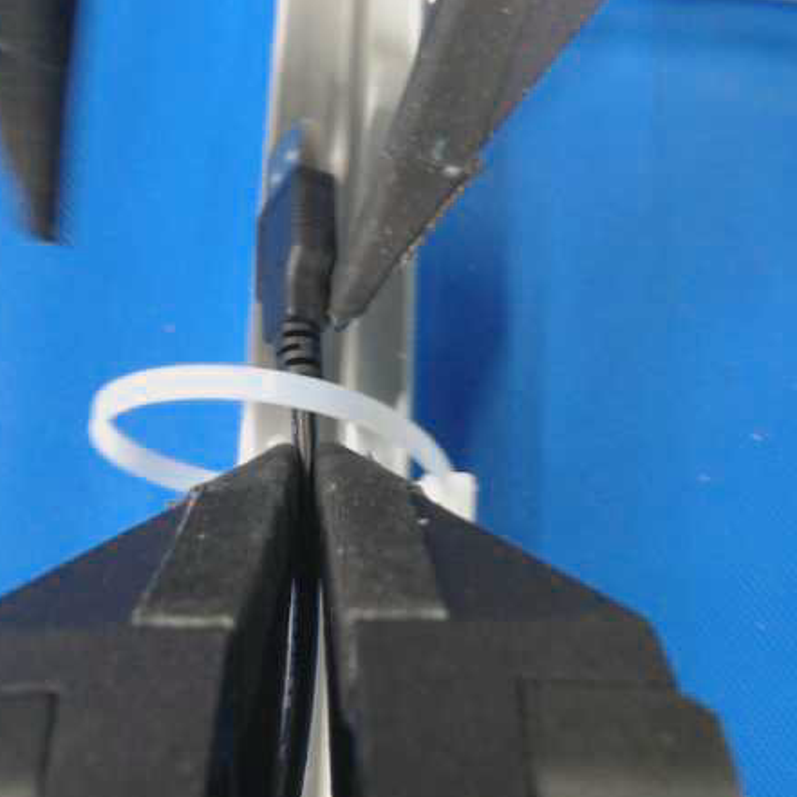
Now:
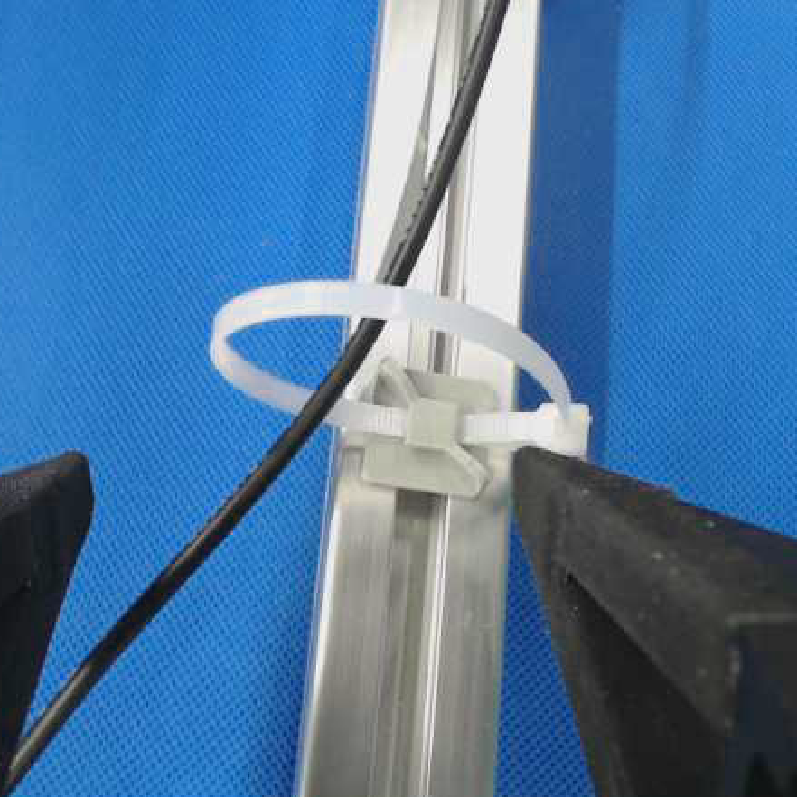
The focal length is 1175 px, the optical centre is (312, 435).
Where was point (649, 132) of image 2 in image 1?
[542, 205]
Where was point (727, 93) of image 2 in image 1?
[614, 165]
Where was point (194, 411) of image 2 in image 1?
[106, 490]
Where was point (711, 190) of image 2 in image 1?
[602, 258]
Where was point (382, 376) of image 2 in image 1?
hidden
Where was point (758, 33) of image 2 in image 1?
[642, 107]
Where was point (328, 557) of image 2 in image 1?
hidden
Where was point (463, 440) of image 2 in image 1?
hidden
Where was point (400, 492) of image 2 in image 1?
hidden
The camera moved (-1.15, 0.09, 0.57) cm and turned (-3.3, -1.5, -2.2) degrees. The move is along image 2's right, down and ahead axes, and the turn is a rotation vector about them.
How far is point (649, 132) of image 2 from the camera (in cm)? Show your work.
Same point in image 1: (542, 205)
Lens distortion: small
Corrected for the turn = (542, 205) rotated by (3.3, 1.5, 2.2) degrees = (587, 142)
Shift in x = 587 − 649 = -62 px
Pixels from centre = 587 − 312 = 275 px
Depth = (focal length × move right − pixels from centre × move ahead) / shift = (1175 × (-1.15) − 275 × 0.57) / (-62) = (-1351.25 − 156.75) / (-62) = -1508 / (-62) = 24.3 cm
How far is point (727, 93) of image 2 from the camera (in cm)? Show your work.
Same point in image 1: (614, 165)
Lens distortion: small
Corrected for the turn = (614, 165) rotated by (3.3, 1.5, 2.2) degrees = (664, 103)
Shift in x = 664 − 727 = -63 px
Pixels from centre = 664 − 312 = 352 px
Depth = (focal length × move right − pixels from centre × move ahead) / shift = (1175 × (-1.15) − 352 × 0.57) / (-63) = (-1351.25 − 200.64) / (-63) = -1551.89 / (-63) = 24.6 cm
